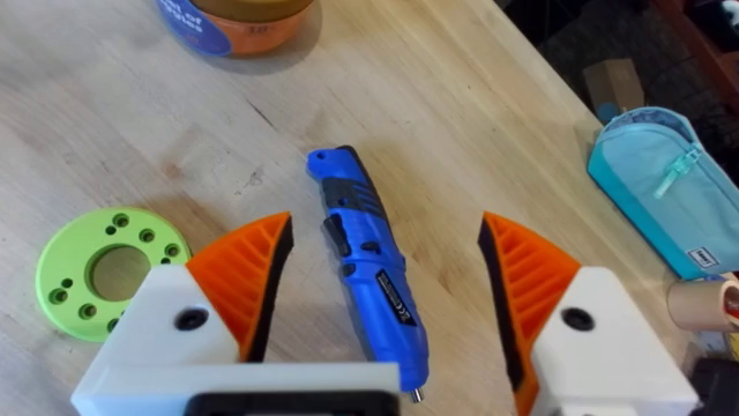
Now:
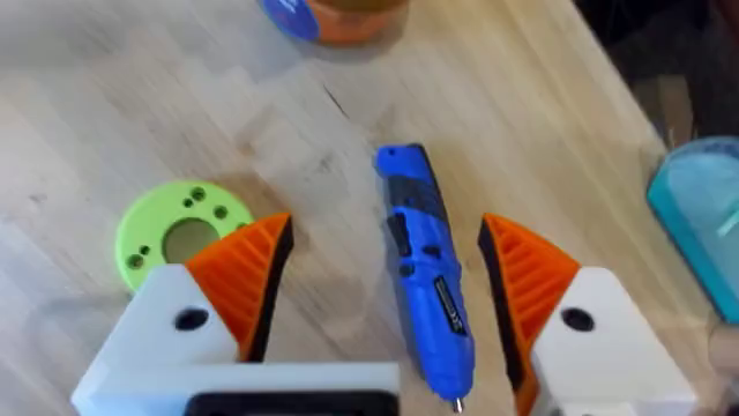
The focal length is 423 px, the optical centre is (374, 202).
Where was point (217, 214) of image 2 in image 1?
[145, 238]
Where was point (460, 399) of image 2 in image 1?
[418, 389]
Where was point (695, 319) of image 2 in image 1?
[651, 281]
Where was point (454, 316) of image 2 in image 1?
[400, 307]
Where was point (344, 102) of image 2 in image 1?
[269, 113]
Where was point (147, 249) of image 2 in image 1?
[69, 281]
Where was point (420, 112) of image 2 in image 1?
[349, 114]
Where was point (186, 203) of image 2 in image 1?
[109, 231]
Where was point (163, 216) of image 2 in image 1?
[86, 246]
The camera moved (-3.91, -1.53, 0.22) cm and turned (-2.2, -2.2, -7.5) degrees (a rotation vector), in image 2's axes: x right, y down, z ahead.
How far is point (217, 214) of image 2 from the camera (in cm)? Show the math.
Same point in image 1: (145, 238)
Lens distortion: small
With the camera's turn undone = (145, 238) rotated by (2.2, 2.2, 7.5) degrees = (164, 193)
Parallax in x = 164 - 217 = -53 px
Pixels from centre = 164 - 374 = -210 px
Depth = (focal length · move right - pixels from centre · move ahead) / parallax = (423 · (-3.91) - (-210) · 0.22) / (-53) = (-1653.93 - (-46.2)) / (-53) = -1607.73 / (-53) = 30.3 cm
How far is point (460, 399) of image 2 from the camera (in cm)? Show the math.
Same point in image 1: (418, 389)
Lens distortion: small
With the camera's turn undone = (418, 389) rotated by (2.2, 2.2, 7.5) degrees = (410, 376)
Parallax in x = 410 - 460 = -50 px
Pixels from centre = 410 - 374 = 36 px
Depth = (focal length · move right - pixels from centre · move ahead) / parallax = (423 · (-3.91) - 36 · 0.22) / (-50) = (-1653.93 - 7.92) / (-50) = -1661.85 / (-50) = 33.2 cm
